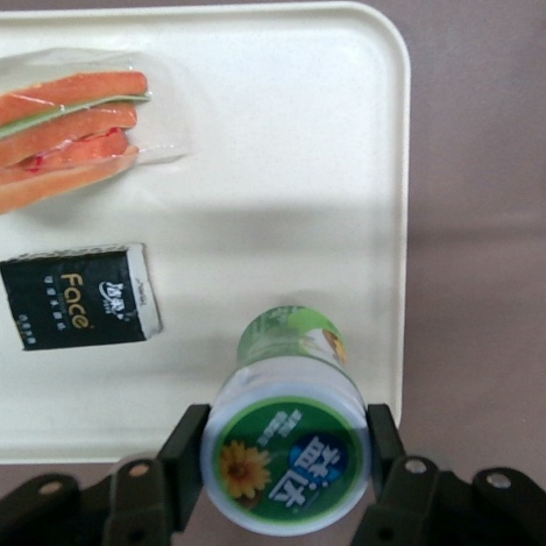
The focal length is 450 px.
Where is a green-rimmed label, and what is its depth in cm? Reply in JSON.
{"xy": [288, 455], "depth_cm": 13.6}
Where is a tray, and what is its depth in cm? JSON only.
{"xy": [281, 211], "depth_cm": 25.9}
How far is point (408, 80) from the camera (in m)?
0.23
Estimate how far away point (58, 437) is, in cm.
30.1
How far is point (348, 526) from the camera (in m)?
0.32
